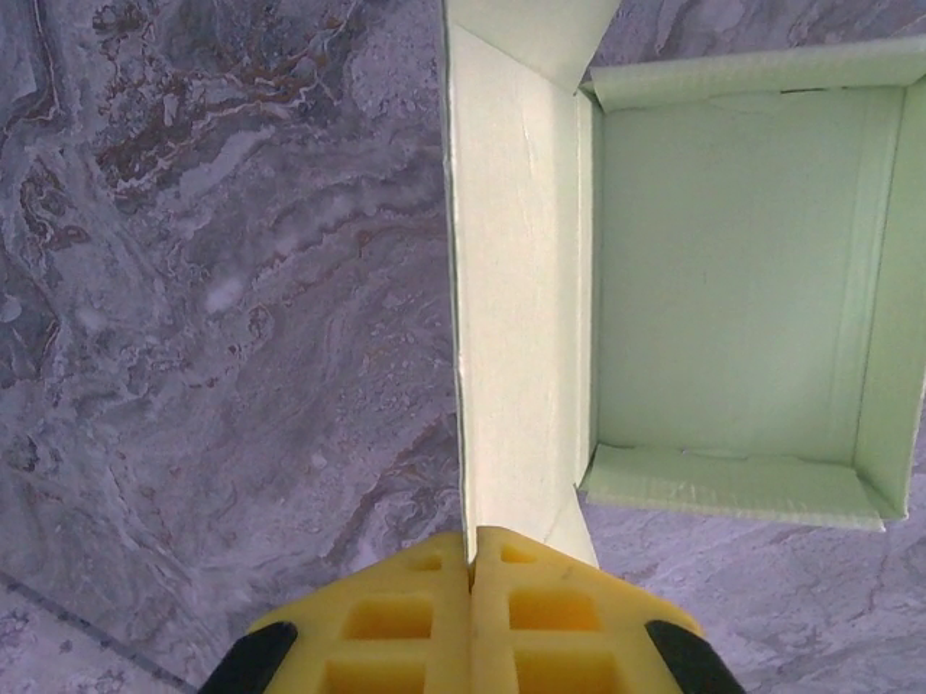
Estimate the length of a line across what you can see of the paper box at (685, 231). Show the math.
Actual size ≈ 15.3 cm
Endpoints: (685, 61), (685, 509)
Size in pixels = 509 − 61 = 448 px
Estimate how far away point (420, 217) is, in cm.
26.0
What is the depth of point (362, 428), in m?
0.33
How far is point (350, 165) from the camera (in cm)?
25.9
